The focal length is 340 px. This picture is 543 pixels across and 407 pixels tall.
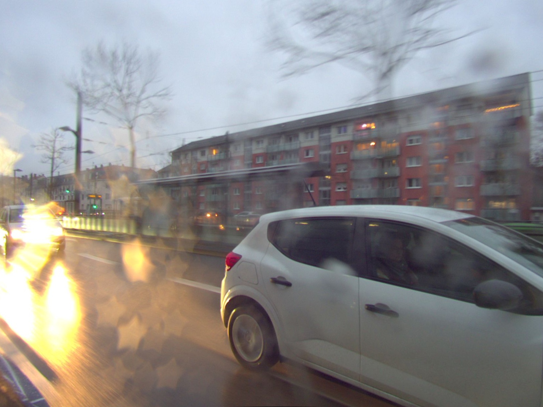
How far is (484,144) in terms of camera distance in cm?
3642

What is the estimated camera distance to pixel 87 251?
1196 centimetres

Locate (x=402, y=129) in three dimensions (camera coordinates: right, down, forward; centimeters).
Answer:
(1662, -916, 4261)

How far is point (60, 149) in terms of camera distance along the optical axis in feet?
83.9

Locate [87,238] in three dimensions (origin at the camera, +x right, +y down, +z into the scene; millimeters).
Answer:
(-9104, 1713, 16988)

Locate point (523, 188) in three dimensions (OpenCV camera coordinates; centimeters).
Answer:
(2592, -150, 3422)

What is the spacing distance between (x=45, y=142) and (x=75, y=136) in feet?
21.6

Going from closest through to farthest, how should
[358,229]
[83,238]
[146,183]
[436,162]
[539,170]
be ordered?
1. [358,229]
2. [146,183]
3. [83,238]
4. [539,170]
5. [436,162]

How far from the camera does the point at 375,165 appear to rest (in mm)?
44928

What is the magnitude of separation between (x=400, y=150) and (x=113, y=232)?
3622 centimetres

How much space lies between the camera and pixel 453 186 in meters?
38.5

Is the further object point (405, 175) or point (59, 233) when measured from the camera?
point (405, 175)

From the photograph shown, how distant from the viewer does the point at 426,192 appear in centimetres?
4052

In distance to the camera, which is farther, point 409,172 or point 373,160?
point 373,160

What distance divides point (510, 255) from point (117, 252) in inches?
454

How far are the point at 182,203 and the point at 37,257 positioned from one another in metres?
5.31

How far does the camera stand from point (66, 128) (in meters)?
20.2

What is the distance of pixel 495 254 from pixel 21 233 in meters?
13.7

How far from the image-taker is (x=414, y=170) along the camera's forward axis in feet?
136

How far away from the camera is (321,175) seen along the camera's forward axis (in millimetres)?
11046

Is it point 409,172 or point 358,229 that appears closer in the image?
point 358,229

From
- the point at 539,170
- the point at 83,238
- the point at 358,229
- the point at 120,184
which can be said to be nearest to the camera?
the point at 358,229

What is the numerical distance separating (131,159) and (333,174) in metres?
11.4
